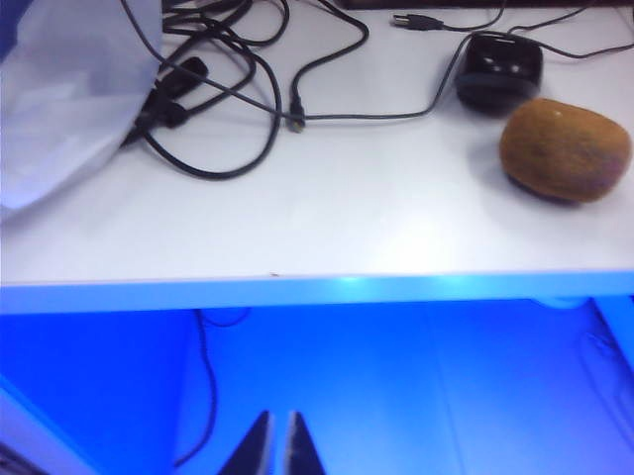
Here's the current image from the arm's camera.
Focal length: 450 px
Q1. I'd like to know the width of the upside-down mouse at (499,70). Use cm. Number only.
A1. 5.2

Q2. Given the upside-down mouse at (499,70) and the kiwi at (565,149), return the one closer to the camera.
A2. kiwi

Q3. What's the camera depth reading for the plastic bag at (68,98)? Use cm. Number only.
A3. 26.2

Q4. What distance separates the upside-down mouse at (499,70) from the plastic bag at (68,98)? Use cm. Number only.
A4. 26.1

